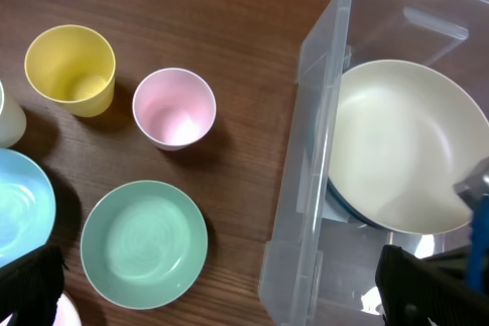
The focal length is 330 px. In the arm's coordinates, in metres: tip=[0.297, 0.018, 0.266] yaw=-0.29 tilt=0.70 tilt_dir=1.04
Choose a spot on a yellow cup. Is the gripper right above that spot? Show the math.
Yellow cup: at (71, 62)
Where the gripper would land: (172, 228)
Gap right in the picture ~ -0.115 m
Gap up in the picture ~ 0.171 m
Picture right, in the arm's axes = (cos(yaw), sin(yaw)) = (cos(-0.29), sin(-0.29)) = (0.958, -0.286)
Picture up, in the arm's axes = (-sin(yaw), cos(yaw)) = (0.286, 0.958)
Move = gap right * picture right + gap up * picture up = -0.115 * (0.958, -0.286) + 0.171 * (0.286, 0.958) = (-0.061, 0.197) m
New position = tip + move = (0.297, 0.018) + (-0.061, 0.197) = (0.236, 0.215) m
Length of the move = sqrt((-0.061)**2 + 0.197**2) = 0.206 m
Lined up (within 0.02 m)? 0.206 >= 0.02, so no
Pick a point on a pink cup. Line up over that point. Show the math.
Pink cup: at (173, 102)
Where the gripper would land: (172, 228)
Gap right in the picture ~ -0.005 m
Gap up in the picture ~ 0.140 m
Picture right, in the arm's axes = (cos(yaw), sin(yaw)) = (cos(-0.29), sin(-0.29)) = (0.958, -0.286)
Picture up, in the arm's axes = (-sin(yaw), cos(yaw)) = (0.286, 0.958)
Move = gap right * picture right + gap up * picture up = -0.005 * (0.958, -0.286) + 0.140 * (0.286, 0.958) = (0.035, 0.136) m
New position = tip + move = (0.297, 0.018) + (0.035, 0.136) = (0.332, 0.154) m
Length of the move = sqrt(0.035**2 + 0.136**2) = 0.140 m
Lined up already (within 0.02 m)? 0.140 >= 0.02, so no
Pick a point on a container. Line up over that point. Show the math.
Container: at (399, 16)
Where the gripper would land: (172, 228)
Gap right in the picture ~ 0.247 m
Gap up in the picture ~ 0.241 m
Picture right, in the arm's axes = (cos(yaw), sin(yaw)) = (cos(-0.29), sin(-0.29)) = (0.958, -0.286)
Picture up, in the arm's axes = (-sin(yaw), cos(yaw)) = (0.286, 0.958)
Move = gap right * picture right + gap up * picture up = 0.247 * (0.958, -0.286) + 0.241 * (0.286, 0.958) = (0.306, 0.160) m
New position = tip + move = (0.297, 0.018) + (0.306, 0.160) = (0.603, 0.178) m
Length of the move = sqrt(0.306**2 + 0.160**2) = 0.345 m
Lined up already (within 0.02 m)? 0.345 >= 0.02, so no
